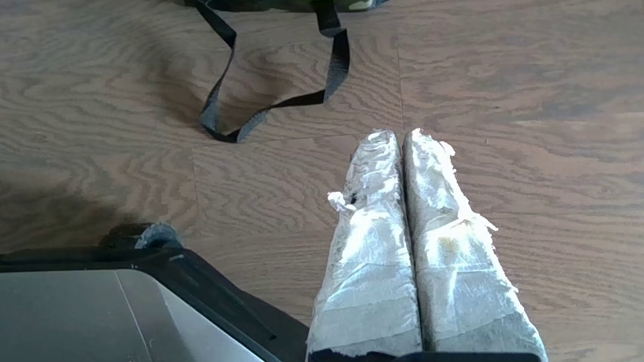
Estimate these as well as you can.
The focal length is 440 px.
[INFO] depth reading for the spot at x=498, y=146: 558 mm
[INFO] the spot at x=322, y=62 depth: 592 mm
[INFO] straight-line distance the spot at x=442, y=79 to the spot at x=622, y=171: 268 mm
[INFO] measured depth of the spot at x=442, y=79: 566 mm
